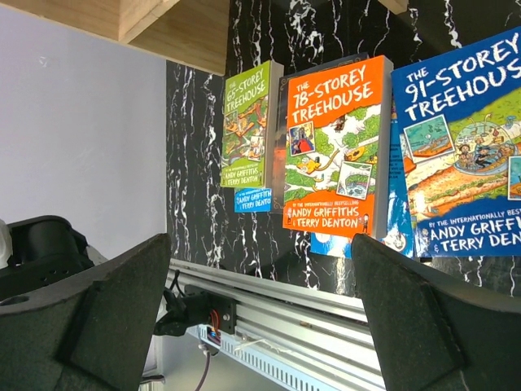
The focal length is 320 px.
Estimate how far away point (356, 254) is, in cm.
13.9
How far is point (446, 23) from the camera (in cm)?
34.4
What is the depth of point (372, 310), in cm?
12.1
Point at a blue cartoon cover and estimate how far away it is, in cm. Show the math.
Position in the image: (458, 98)
Opposite edges: (456, 50), (456, 256)
Size in pixels = 256 - 50 = 206 px
Real size ~ 19.6 cm
Depth = focal length * real size / size in pixels = 320 * 19.6 / 206 = 30.4 cm
